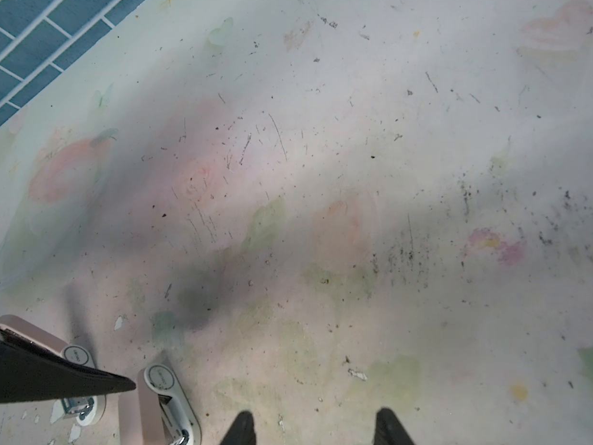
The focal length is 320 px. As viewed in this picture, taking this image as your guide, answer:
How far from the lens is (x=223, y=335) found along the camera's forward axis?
0.792ft

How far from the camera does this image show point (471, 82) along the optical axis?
0.686ft

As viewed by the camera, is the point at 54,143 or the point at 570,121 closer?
the point at 570,121

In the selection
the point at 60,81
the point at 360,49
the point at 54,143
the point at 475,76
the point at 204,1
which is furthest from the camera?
the point at 60,81

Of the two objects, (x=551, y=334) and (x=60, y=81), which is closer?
(x=551, y=334)

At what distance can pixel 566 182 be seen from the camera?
0.550 feet

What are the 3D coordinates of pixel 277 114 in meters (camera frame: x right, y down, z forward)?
(-0.016, -0.085, 0.283)

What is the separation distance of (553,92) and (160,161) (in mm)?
327

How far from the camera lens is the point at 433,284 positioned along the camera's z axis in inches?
7.23

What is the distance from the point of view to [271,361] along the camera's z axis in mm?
217

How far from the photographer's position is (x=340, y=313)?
205mm

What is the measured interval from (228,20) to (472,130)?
280 millimetres

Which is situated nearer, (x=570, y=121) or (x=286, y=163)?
(x=570, y=121)

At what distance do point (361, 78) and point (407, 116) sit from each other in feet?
0.173

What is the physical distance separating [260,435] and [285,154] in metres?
0.191

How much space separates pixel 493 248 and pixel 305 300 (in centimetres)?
11.7

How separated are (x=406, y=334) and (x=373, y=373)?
29mm

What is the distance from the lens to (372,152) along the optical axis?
8.99 inches

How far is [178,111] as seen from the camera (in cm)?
35.2

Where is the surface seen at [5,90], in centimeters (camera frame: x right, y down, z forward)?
(-49.6, -20.8, 58.7)

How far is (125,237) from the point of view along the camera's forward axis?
33.2 cm

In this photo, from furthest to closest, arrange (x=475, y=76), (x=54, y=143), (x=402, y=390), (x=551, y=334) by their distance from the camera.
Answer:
(x=54, y=143) > (x=475, y=76) > (x=402, y=390) > (x=551, y=334)

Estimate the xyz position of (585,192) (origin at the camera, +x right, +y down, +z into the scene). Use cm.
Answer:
(14.9, -1.4, 16.2)
